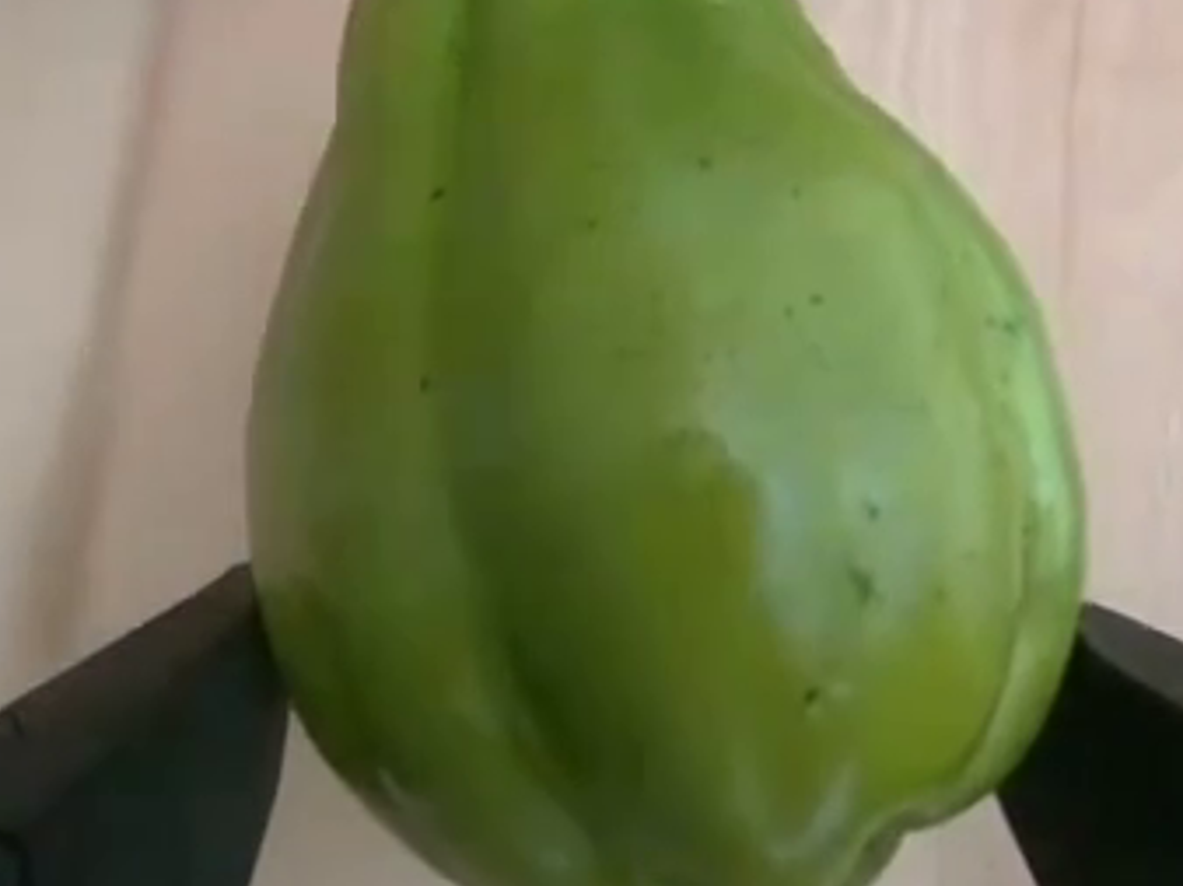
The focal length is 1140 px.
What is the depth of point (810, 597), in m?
0.08
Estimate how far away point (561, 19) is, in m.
0.09
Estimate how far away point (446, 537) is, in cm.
8.2
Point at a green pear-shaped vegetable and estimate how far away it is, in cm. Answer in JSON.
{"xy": [666, 499], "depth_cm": 7.9}
